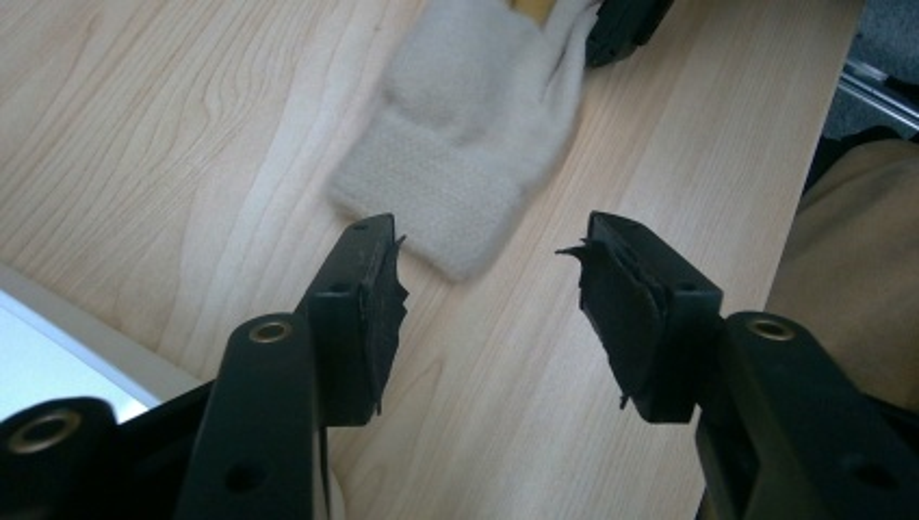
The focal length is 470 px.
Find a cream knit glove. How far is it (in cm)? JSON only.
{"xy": [451, 159], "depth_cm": 20.9}
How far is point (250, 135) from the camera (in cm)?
22.2
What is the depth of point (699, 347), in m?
0.079
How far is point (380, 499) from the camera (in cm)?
18.6
